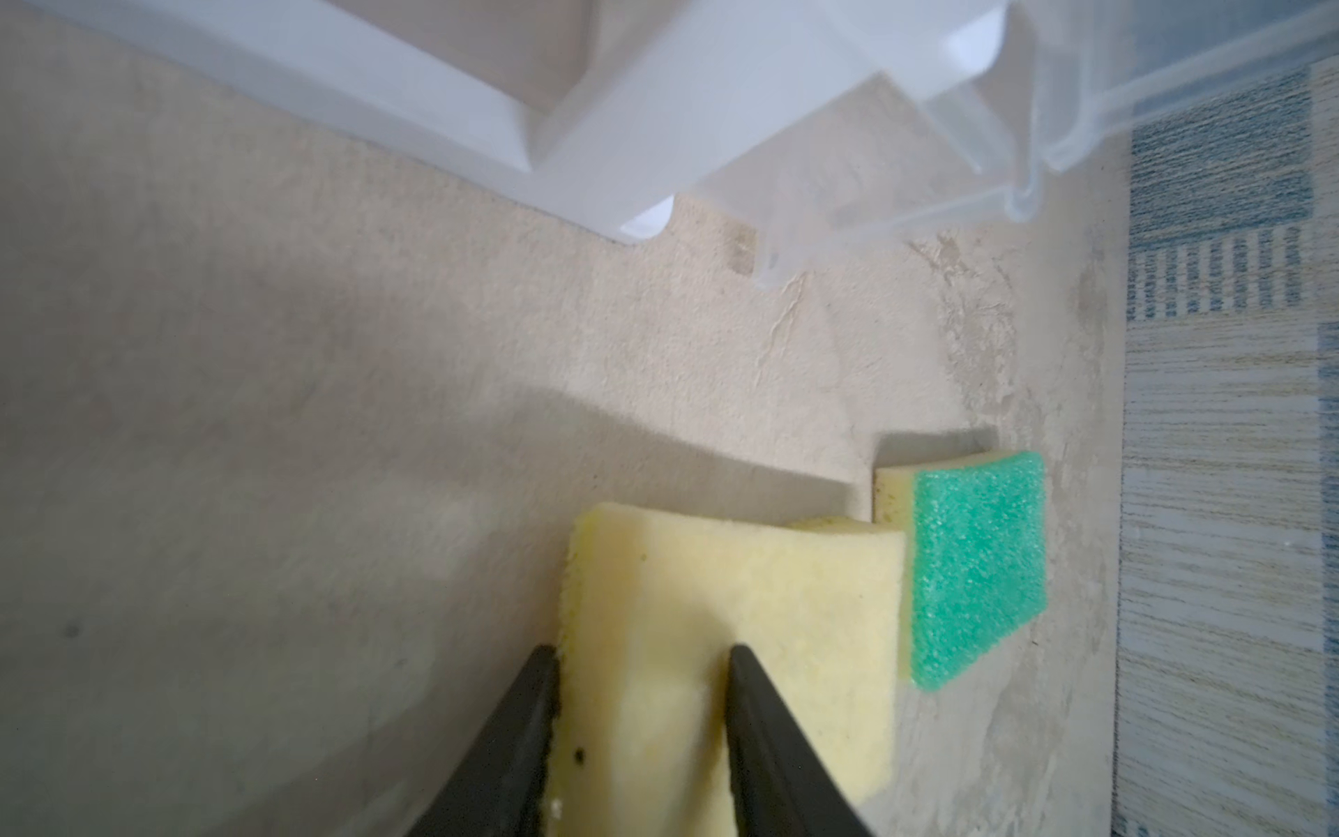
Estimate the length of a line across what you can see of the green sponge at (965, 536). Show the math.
True size ≈ 7.1 cm
Opposite edges: (954, 460), (982, 654)
Size in the image = sqrt((982 - 954)^2 + (654 - 460)^2) = 196 px
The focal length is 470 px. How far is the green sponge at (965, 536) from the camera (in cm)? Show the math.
Distance = focal length * true size / size in the image = 470 * 7.1 / 196 = 17.0 cm
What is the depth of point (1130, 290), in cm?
47.6
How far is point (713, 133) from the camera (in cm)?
7.5
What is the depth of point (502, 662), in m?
0.095
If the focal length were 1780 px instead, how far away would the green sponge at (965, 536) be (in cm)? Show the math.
Distance = focal length * true size / size in the image = 1780 * 7.1 / 196 = 64.5 cm
